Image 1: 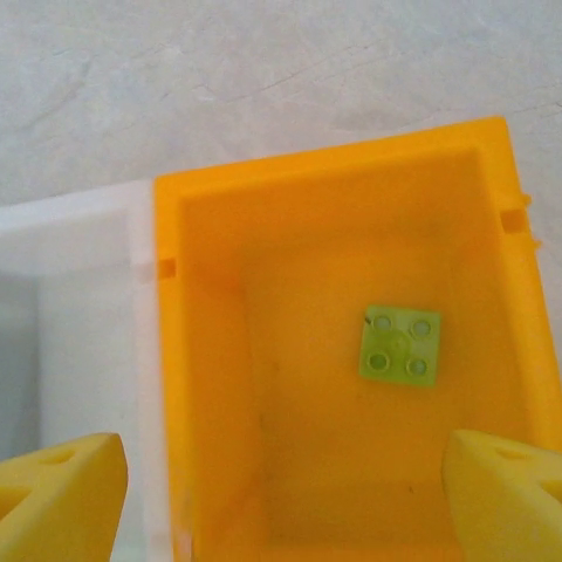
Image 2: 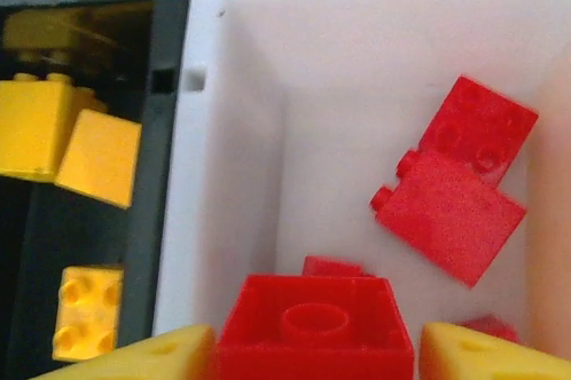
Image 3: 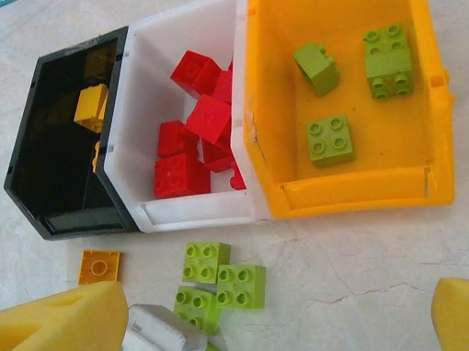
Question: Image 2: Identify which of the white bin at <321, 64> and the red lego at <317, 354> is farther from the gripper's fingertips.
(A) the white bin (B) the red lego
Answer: (A) the white bin

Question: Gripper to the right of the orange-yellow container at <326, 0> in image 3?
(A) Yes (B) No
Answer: (B) No

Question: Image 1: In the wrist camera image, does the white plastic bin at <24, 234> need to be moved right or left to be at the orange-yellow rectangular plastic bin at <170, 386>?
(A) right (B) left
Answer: (A) right

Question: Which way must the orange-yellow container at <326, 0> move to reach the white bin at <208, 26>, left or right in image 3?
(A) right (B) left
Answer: (B) left

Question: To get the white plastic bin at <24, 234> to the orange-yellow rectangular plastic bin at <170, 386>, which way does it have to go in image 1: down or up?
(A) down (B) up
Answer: (A) down

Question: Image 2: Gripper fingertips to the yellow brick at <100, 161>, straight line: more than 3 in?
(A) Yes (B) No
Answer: (A) Yes

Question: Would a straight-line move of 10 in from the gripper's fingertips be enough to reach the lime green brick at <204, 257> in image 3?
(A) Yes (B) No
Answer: (A) Yes

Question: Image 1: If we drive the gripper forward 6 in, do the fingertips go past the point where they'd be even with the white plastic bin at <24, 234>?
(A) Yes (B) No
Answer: (A) Yes

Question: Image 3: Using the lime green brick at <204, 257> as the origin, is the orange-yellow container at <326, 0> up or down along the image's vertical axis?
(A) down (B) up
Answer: (B) up

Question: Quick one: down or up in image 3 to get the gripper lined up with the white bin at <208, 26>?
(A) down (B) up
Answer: (B) up

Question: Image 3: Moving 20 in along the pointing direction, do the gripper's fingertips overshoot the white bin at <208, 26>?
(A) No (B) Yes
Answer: (B) Yes

